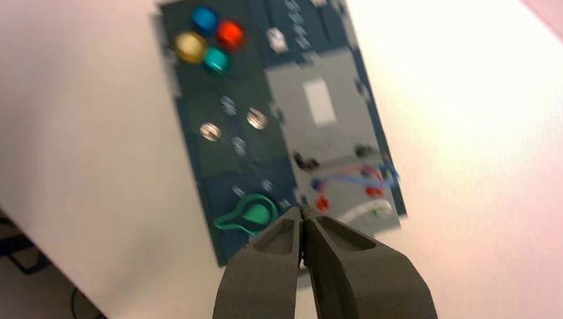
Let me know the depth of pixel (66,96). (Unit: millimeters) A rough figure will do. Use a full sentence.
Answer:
The distance from the camera to pixel (66,96) comes out to 429 mm.
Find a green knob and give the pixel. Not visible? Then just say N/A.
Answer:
(247,213)
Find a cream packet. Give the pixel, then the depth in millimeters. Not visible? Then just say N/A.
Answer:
N/A
